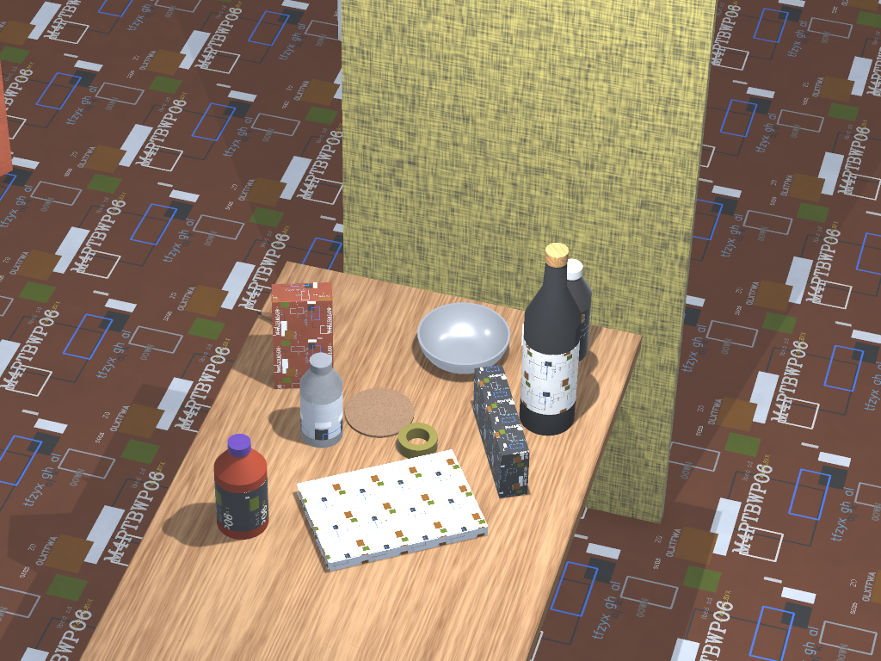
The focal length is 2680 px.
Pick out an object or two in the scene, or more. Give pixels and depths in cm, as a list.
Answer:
- box [501,431]: 354.5 cm

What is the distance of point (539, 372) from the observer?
3583mm

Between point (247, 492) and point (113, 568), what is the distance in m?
0.996

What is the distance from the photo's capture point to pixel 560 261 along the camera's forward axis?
3.477m

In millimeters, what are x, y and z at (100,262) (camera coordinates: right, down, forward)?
(-628, -125, 4946)

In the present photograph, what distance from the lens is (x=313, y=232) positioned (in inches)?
197.65

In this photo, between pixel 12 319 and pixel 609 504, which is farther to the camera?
pixel 12 319

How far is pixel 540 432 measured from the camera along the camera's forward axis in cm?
365.5

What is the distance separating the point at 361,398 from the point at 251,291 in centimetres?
123.0

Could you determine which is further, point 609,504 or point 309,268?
point 609,504

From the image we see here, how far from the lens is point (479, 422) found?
3.648m

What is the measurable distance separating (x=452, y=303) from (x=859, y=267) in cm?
141.2

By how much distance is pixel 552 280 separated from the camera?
11.479 ft

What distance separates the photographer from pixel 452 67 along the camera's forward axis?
13.044 feet

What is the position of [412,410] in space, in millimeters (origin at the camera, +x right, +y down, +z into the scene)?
(-38, 111, 3683)

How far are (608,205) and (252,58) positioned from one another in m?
1.541

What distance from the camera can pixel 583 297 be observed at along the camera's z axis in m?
3.695

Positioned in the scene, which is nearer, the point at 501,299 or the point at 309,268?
the point at 309,268
